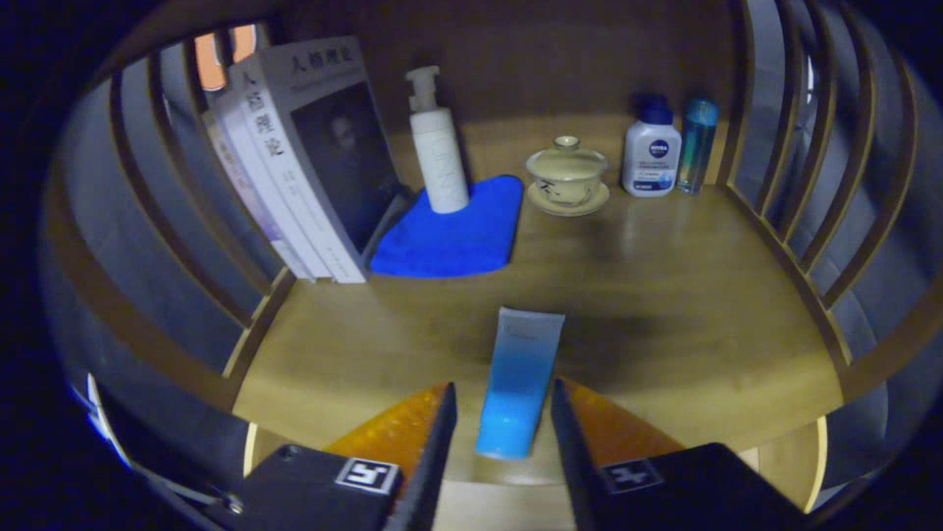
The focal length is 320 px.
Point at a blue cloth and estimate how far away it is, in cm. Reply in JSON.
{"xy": [439, 243], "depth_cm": 28.9}
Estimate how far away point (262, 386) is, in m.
0.19
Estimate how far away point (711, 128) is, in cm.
27.1
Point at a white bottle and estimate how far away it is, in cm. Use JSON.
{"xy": [653, 138], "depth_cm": 28.2}
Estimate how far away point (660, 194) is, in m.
0.34
